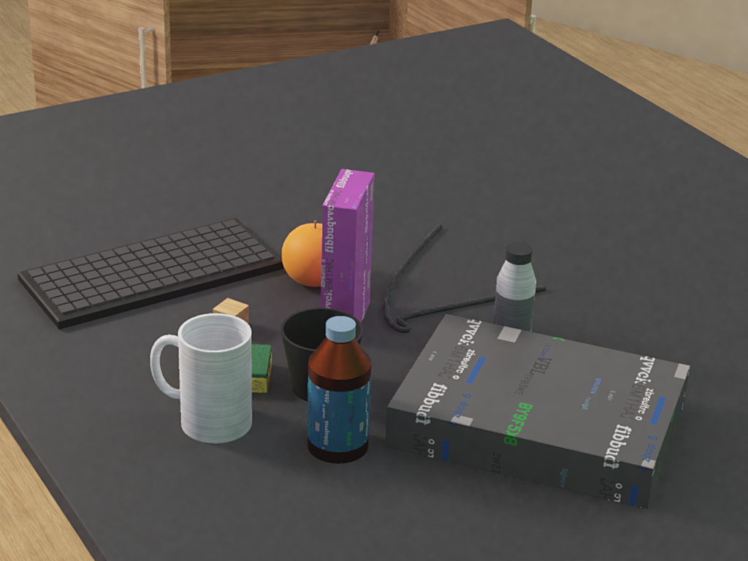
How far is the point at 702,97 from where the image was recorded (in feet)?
15.442

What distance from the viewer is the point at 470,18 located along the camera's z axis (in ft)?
10.543

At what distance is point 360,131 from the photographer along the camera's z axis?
7.905 ft

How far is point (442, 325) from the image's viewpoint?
6.066 feet

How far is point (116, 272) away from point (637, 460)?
27.99 inches

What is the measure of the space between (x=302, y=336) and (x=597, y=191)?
0.615 m

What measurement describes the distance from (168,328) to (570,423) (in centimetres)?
51.0

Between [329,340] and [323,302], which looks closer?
[329,340]

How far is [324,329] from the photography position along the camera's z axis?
1832mm

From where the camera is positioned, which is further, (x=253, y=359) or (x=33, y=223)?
(x=33, y=223)

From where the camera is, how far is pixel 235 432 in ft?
5.679

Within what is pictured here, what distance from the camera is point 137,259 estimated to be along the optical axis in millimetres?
2027

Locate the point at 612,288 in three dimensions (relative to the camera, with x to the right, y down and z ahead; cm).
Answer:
(29.7, 1.0, 203.6)

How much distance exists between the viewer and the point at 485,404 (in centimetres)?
171.6

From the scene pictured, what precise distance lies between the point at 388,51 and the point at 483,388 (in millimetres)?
1063

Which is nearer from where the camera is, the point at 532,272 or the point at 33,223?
the point at 532,272

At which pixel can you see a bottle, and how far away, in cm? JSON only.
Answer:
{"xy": [339, 395], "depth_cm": 166.1}

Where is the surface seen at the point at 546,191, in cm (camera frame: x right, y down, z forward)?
(23.8, -12.3, 226.0)
